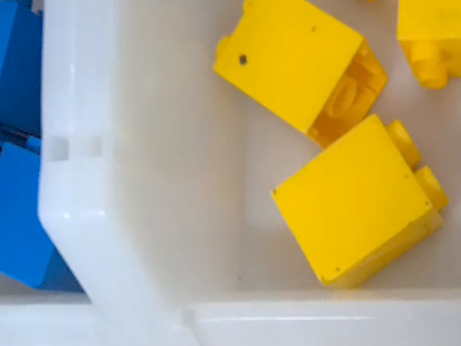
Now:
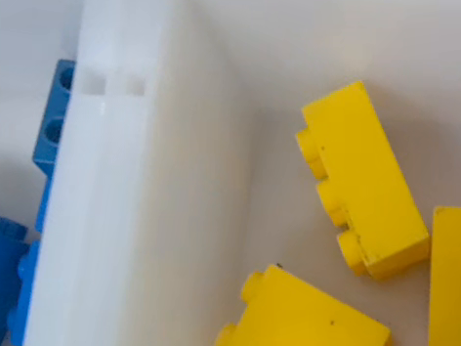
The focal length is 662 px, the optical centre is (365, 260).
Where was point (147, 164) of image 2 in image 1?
out of view
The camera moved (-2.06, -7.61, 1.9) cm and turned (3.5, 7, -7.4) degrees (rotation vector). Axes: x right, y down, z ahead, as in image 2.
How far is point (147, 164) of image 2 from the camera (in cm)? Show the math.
Same point in image 1: out of view, so can't triangulate
Depth: about 14.6 cm
